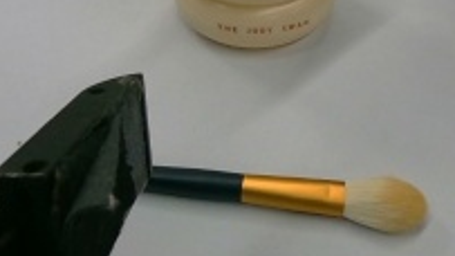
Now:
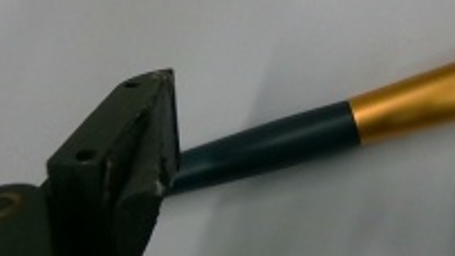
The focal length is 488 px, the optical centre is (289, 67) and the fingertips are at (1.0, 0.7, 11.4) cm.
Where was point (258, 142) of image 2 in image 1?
[186, 174]
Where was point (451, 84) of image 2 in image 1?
[302, 186]
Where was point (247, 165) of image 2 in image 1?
[174, 184]
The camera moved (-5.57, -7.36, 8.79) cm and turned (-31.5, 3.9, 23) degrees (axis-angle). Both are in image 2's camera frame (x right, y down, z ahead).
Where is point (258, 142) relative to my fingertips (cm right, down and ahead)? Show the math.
Same point in image 1: (186, 174)
Lens distortion: small
Corrected for the turn = (186, 174) rotated by (31.5, -3.9, -23) degrees = (146, -54)
Shift in y = -54 - 142 = -196 px
Pixels from centre = -54 - 67 = -121 px
Depth = (focal length * move down - pixels from centre * move ahead) / shift = (488 * (-7.36) - (-121) * 8.79) / (-196) = (-3591.68 - (-1063.59)) / (-196) = -2528.09 / (-196) = 12.9 cm
Right of the camera = (x - centre x) * depth / focal length = (258 - 289) * 12.9 / 488 = -0.8 cm
Down from the camera = (y - centre y) * depth / focal length = (142 - 67) * 12.9 / 488 = 2.0 cm
Offset = (right, down, depth) - fingertips = (-0.8, 2.0, 12.9) - (1.0, 0.7, 11.4) = (-1.8, 1.3, 1.5) cm
Between the fingers? maybe
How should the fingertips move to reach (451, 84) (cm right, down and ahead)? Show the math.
Same point in image 1: (302, 186)
Lens distortion: small
Corrected for the turn = (302, 186) rotated by (31.5, -3.9, -23) degrees = (260, -90)
Shift in x = 260 - 451 = -191 px
Pixels from centre = 260 - 289 = -29 px
Depth = (focal length * move right - pixels from centre * move ahead) / shift = (488 * (-5.57) - (-29) * 8.79) / (-191) = (-2718.16 - (-254.91)) / (-191) = -2463.25 / (-191) = 12.9 cm
Right of the camera = (x - centre x) * depth / focal length = (451 - 289) * 12.9 / 488 = 4.3 cm
Down from the camera = (y - centre y) * depth / focal length = (84 - 67) * 12.9 / 488 = 0.4 cm
Offset = (right, down, depth) - fingertips = (4.3, 0.4, 12.9) - (1.0, 0.7, 11.4) = (3.3, -0.3, 1.5) cm
Between the fingers? no
